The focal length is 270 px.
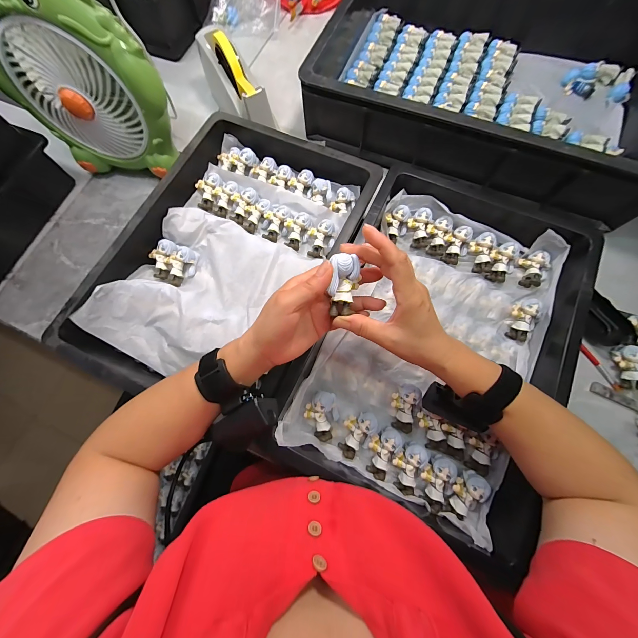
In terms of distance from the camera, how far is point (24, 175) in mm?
463

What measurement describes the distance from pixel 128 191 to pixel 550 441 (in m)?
0.744

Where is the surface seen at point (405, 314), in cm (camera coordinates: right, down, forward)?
(8.2, -0.4, 25.4)

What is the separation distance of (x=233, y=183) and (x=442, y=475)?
52.1 cm

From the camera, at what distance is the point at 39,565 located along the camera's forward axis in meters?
0.185

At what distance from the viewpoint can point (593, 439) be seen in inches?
9.76

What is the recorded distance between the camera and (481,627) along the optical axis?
157 millimetres

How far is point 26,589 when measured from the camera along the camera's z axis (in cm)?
17.1

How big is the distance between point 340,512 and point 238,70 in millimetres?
662

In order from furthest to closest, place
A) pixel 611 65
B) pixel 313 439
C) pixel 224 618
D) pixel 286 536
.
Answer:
pixel 611 65, pixel 313 439, pixel 286 536, pixel 224 618

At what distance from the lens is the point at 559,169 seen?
40.0cm

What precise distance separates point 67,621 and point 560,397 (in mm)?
470

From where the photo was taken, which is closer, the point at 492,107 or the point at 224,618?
the point at 224,618

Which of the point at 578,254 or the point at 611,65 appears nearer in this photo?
the point at 578,254

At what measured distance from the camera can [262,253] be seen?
41.0 cm

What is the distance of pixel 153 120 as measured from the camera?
41.9 centimetres

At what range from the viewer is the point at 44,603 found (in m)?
0.164

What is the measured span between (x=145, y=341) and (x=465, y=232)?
518 millimetres

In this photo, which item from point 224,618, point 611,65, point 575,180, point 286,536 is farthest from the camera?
point 611,65

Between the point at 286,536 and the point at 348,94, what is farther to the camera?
the point at 348,94

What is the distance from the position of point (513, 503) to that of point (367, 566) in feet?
0.668

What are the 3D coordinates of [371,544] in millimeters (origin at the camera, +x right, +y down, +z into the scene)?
(42, 183, 218)

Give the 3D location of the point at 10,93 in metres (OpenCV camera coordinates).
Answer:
(-0.460, -0.336, 0.400)
